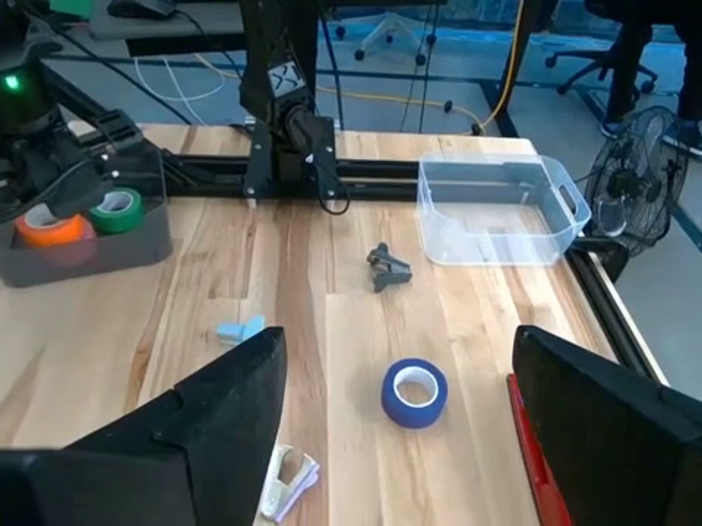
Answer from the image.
Q: Is the tape roll near 410,371 still farther away than 40 cm along the line the tool tip is pointing? (yes/no)
A: No.
Q: From the jaws, how far left or right is the tape roll near 410,371, in cm? Leave out the unit. Count right as positive.
A: +3.7
